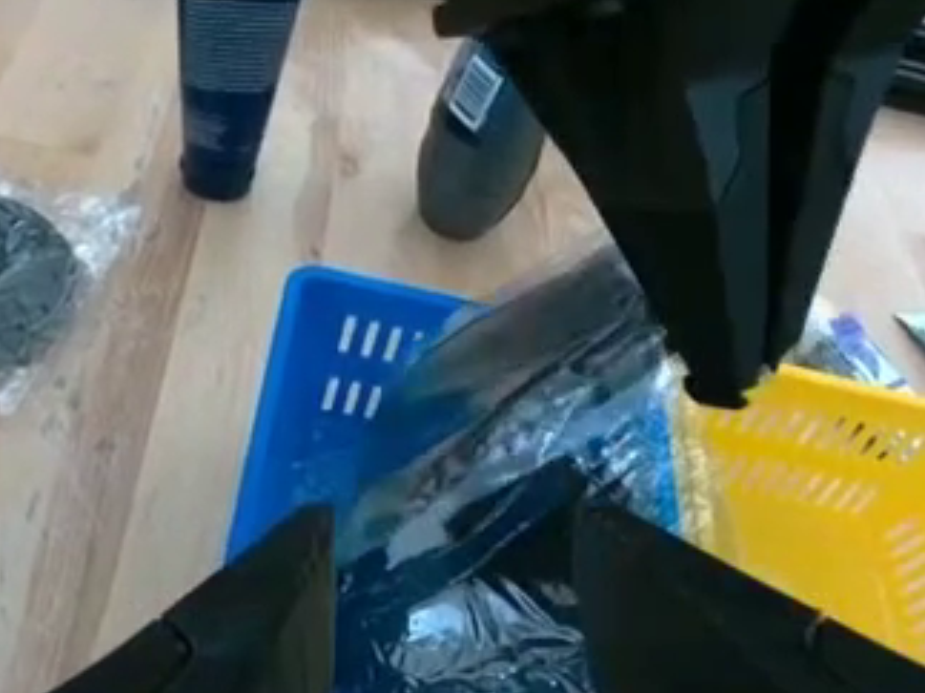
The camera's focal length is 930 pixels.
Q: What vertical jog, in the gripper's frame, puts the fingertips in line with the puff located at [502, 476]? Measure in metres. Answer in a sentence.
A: The up/down move of the end effector in its own frame that lines it up with the puff located at [502, 476] is 0.027 m down.
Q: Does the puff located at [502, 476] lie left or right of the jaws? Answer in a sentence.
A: To center on the puff located at [502, 476], the arm must translate right.
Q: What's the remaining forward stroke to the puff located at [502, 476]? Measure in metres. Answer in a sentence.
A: The remaining forward travel before the fingers are even with the puff located at [502, 476] is 0.068 m.
